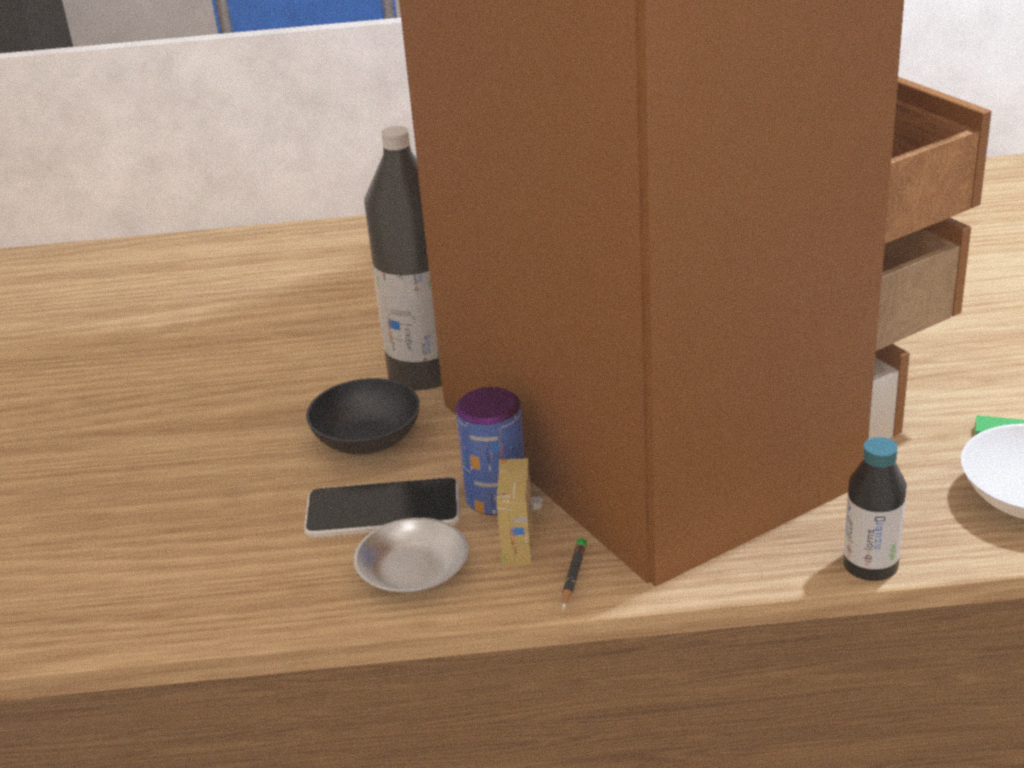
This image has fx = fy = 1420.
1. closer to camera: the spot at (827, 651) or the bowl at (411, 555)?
The bowl at (411, 555).
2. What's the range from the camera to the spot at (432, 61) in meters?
1.38 metres.
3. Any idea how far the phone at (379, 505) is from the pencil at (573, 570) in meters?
0.23 metres.
